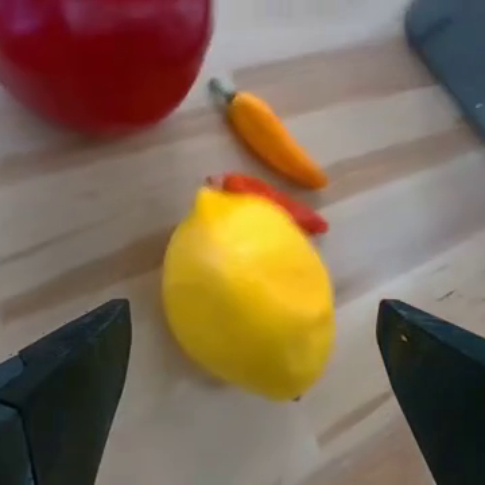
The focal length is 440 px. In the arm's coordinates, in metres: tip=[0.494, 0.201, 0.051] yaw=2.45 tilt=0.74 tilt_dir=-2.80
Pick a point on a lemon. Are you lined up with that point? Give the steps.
Lemon: at (247, 298)
Where the gripper would land if it went straight down: (238, 326)
Error right in the image ≈ 0.001 m
Error up in the image ≈ 0.008 m
Image right, in the arm's axes = (cos(yaw), sin(yaw)) = (cos(2.45), sin(2.45)) = (-0.770, 0.638)
Image up, in the arm's axes = (-sin(yaw), cos(yaw)) = (-0.638, -0.770)
Move = error right × image right + error up × image up = 0.001 × (-0.770, 0.638) + 0.008 × (-0.638, -0.770) = (-0.006, -0.006) m
New position = tip + move = (0.494, 0.201) + (-0.006, -0.006) = (0.488, 0.195) m
Length of the move = √((-0.006)² + (-0.006)²) = 0.008 m
Lined up (within 0.02 m)? 0.008 < 0.02, so yes
